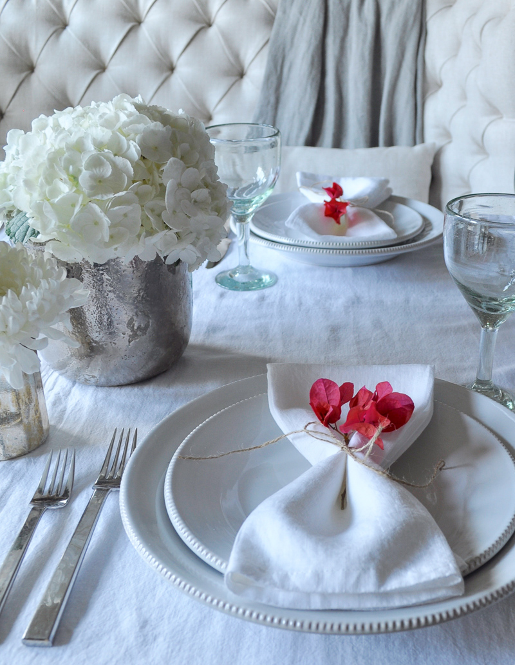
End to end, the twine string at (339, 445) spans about 19.0 cm.
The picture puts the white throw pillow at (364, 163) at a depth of 165.6 cm.
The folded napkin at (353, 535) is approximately 15.4 cm in width.
